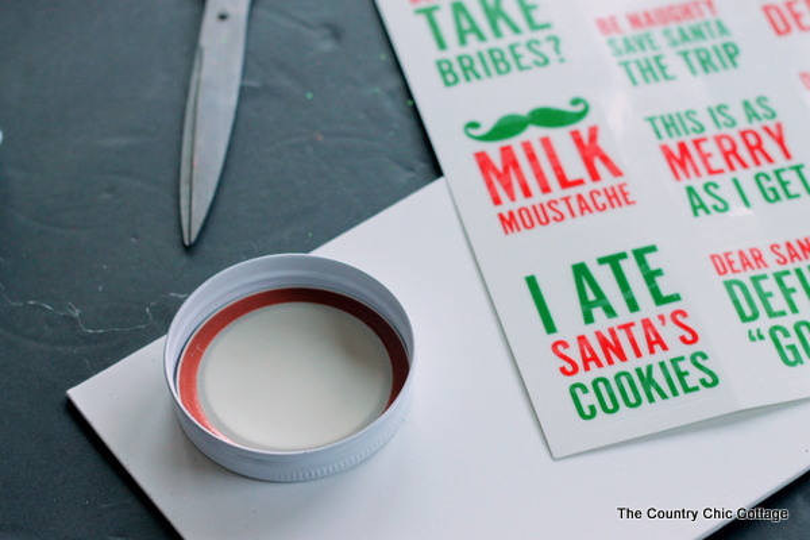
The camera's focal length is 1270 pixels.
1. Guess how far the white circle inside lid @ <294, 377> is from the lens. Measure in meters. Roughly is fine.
0.37 meters
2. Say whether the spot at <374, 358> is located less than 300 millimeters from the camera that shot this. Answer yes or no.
no
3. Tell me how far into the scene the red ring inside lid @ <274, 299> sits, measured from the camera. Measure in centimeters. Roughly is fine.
38 centimeters
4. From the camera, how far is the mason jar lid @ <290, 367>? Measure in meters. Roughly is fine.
0.37 meters
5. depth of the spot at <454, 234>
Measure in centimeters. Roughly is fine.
41 centimeters
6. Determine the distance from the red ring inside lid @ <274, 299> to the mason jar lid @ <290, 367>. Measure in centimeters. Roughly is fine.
2 centimeters
